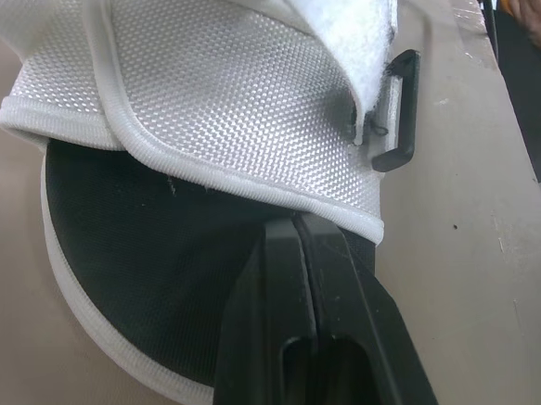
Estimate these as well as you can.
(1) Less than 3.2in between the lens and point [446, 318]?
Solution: No.
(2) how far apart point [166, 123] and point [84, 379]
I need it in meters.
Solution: I get 0.067m.
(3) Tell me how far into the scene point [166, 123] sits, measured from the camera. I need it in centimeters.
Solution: 8.7cm from the camera.
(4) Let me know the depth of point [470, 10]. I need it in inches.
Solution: 11.3in from the camera.
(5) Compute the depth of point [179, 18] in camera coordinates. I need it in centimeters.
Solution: Depth: 9.0cm.
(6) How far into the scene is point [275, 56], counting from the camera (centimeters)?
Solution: About 9.8cm.
